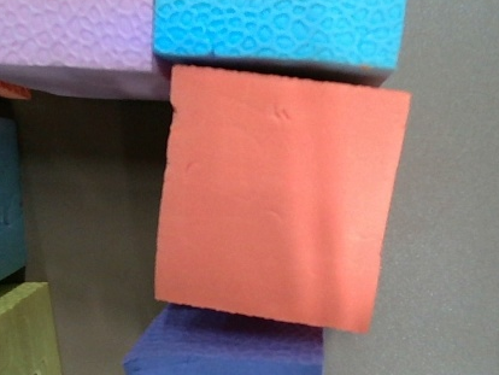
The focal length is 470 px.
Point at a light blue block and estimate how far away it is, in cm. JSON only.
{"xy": [324, 10], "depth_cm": 10.5}
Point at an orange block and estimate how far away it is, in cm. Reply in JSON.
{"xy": [285, 162], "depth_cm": 11.4}
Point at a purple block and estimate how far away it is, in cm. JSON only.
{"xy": [57, 22], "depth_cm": 11.2}
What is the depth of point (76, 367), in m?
0.197
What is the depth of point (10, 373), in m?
0.154
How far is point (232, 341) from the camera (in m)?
0.139
